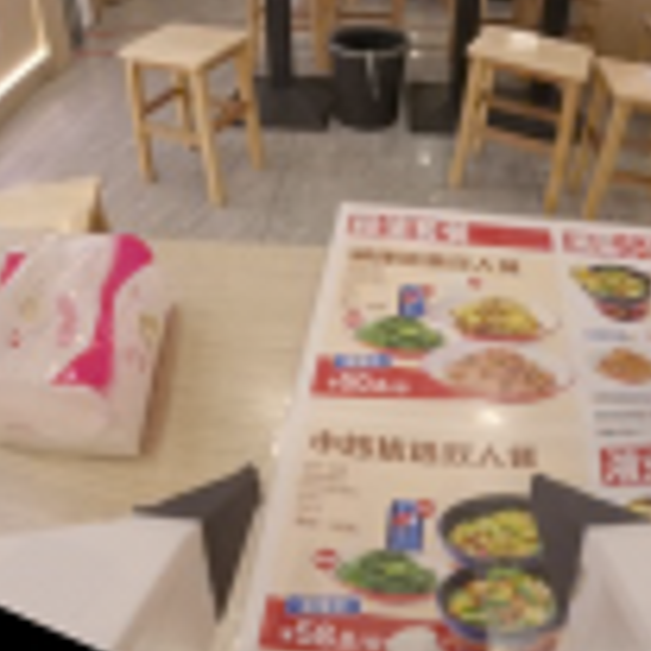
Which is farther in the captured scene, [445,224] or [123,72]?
[123,72]

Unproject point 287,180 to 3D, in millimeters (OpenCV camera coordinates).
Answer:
(-125, -451, 1693)

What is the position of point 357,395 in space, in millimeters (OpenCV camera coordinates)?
(14, 33, 256)

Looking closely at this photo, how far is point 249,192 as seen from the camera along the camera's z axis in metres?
1.66

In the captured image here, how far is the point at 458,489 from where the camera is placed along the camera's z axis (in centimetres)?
22.1

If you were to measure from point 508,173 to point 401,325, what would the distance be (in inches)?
62.37

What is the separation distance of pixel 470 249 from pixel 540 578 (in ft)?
0.63

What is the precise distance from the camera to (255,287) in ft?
1.00

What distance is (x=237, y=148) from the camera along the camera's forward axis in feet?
5.99

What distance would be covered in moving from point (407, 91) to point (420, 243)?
1828 mm

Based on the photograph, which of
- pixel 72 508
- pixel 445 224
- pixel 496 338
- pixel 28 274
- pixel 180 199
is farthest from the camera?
pixel 180 199

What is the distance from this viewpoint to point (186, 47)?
4.527ft

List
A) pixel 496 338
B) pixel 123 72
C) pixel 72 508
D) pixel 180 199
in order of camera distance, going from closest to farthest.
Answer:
1. pixel 72 508
2. pixel 496 338
3. pixel 180 199
4. pixel 123 72

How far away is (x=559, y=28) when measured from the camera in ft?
5.18

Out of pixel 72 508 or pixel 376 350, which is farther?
pixel 376 350

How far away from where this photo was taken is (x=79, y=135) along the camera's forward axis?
1963mm

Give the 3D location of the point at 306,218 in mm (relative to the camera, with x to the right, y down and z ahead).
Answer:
(-57, -305, 1568)

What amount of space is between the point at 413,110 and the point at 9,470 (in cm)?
188.4

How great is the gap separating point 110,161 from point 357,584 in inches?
75.29

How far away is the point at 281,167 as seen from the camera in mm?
1736

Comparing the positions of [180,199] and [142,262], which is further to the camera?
[180,199]

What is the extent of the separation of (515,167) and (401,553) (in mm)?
1728

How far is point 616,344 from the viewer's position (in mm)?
263
